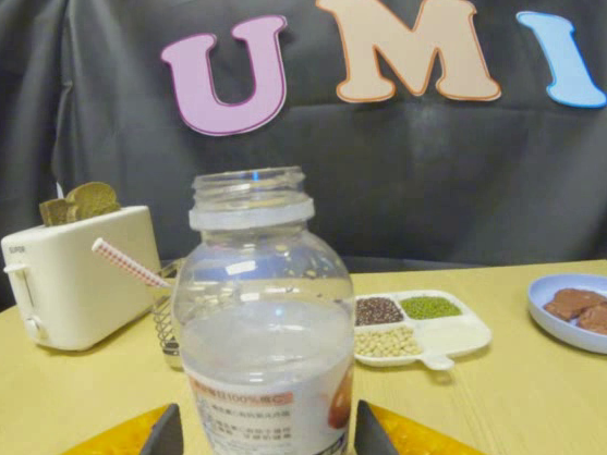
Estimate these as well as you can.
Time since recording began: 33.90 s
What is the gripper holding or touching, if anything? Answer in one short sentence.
The bottle is between the gripper's fingers.
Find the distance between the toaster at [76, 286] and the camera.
33.1cm
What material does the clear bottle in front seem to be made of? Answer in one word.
Plastic
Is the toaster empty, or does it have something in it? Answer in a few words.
It has bread in it.
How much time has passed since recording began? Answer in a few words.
33.90 s
